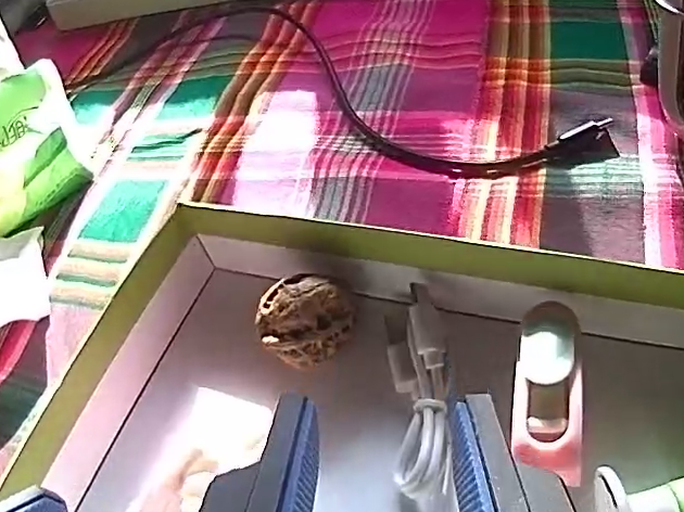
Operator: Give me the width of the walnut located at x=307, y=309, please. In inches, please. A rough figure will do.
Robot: 1 inch
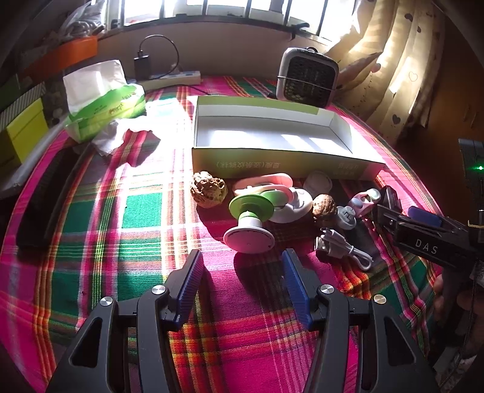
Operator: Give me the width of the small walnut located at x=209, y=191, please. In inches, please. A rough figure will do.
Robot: 1 inch
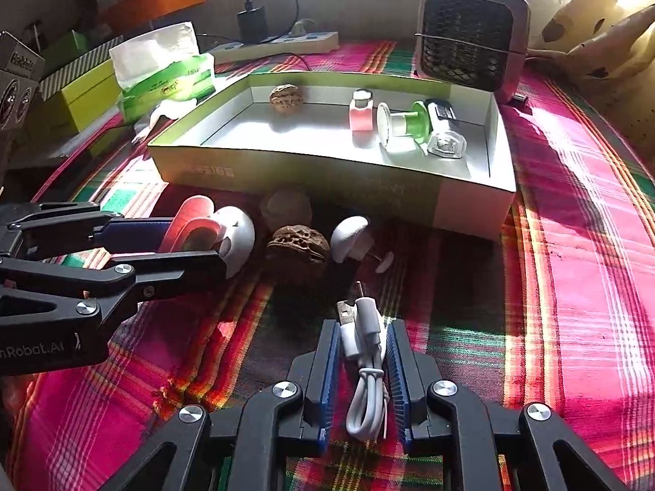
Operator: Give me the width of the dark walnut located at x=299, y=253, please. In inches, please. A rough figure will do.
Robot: 1 inch
